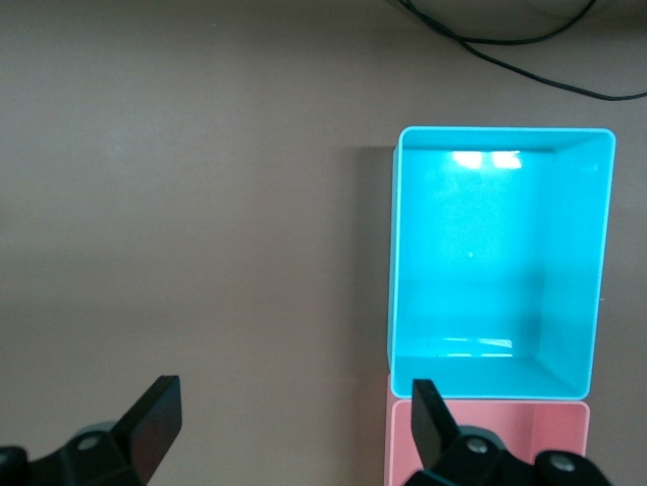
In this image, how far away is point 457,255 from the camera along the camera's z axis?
0.554 meters

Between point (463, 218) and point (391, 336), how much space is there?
197mm

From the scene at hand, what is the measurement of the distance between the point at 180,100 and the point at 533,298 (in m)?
0.565

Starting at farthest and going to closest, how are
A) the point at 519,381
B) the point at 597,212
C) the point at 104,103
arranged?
the point at 104,103
the point at 519,381
the point at 597,212

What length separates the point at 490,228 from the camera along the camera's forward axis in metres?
0.548

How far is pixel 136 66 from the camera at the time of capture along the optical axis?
0.529 meters

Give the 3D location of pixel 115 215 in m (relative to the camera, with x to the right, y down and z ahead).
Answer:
(-0.293, -0.039, 0.555)

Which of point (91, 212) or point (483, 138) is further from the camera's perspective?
point (91, 212)

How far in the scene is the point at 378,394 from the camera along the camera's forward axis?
22.93 inches

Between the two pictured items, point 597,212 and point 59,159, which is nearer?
point 597,212

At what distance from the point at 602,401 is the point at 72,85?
0.882 meters

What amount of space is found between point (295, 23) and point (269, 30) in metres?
0.036

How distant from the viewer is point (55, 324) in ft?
1.892

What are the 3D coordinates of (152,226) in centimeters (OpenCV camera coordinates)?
(-24.2, -2.3, 55.6)

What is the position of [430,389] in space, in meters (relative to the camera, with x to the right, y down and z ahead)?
(0.037, 0.051, 0.135)

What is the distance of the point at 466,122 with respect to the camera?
532mm

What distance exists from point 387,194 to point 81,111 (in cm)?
43.6

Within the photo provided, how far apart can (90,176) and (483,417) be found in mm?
665

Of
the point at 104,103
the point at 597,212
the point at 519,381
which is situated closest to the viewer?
the point at 597,212

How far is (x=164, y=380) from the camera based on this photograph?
14.2 cm

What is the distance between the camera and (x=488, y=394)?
1.538 feet

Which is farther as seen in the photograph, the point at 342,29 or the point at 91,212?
the point at 91,212

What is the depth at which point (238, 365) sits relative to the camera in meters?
0.580
